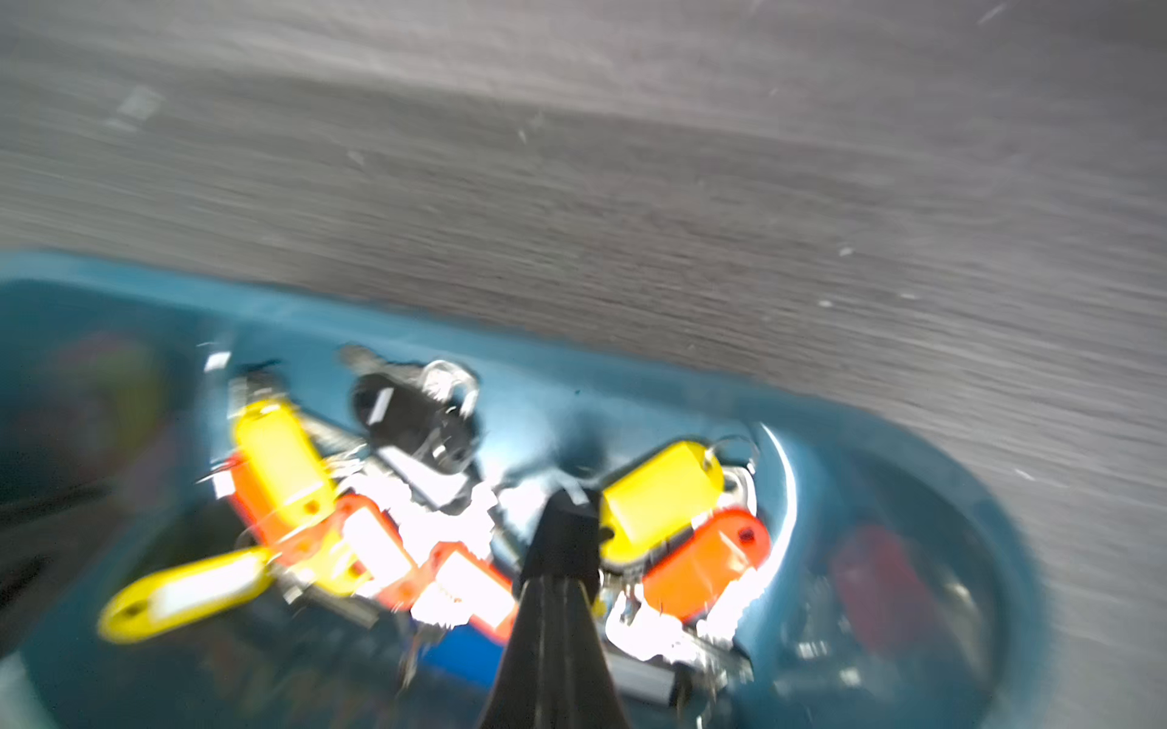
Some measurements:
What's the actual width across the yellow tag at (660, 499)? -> Around 1.0 in.
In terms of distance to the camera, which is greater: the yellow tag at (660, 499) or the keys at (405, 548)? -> The keys.
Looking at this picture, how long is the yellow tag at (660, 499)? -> Around 1.6 in.
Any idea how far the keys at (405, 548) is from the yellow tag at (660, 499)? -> Around 3.9 in.
